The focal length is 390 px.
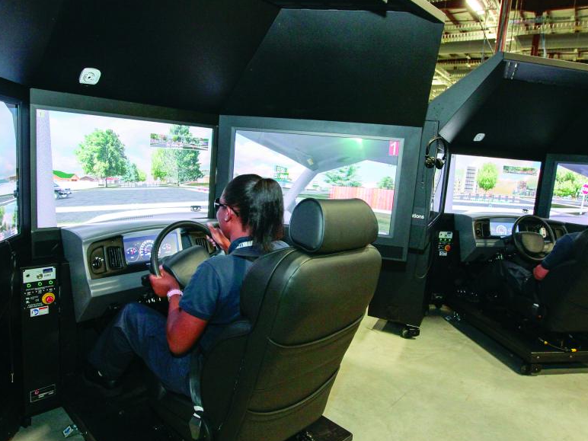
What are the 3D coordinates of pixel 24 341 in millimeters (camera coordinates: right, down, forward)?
(-1299, 584, 1865)

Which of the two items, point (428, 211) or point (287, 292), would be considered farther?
point (428, 211)

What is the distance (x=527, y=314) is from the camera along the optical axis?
120 inches

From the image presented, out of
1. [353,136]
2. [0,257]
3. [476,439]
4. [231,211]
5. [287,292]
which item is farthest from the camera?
[353,136]

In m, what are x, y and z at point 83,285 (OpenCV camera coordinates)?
(-0.98, 0.30, 1.80)

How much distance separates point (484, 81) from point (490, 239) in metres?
1.52

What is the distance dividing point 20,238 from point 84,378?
779 millimetres

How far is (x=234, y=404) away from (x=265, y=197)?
675mm

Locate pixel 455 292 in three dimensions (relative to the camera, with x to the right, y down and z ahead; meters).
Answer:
(1.59, 0.71, 3.94)

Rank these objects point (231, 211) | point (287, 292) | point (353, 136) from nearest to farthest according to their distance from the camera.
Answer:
point (287, 292) < point (231, 211) < point (353, 136)

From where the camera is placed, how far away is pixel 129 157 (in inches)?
89.5

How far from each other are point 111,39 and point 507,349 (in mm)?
3429

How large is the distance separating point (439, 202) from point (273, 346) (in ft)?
9.38

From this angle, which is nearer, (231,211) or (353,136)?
(231,211)

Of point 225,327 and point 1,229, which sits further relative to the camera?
point 1,229

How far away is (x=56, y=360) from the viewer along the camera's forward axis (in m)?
1.98

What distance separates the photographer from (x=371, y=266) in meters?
1.23

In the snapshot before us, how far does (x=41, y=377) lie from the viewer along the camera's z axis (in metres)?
1.95

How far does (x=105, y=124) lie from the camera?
2.15 metres

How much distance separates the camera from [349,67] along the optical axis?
99.0 inches

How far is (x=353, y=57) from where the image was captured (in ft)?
8.08

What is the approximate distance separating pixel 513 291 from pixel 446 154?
125 cm

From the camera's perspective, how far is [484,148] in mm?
3874
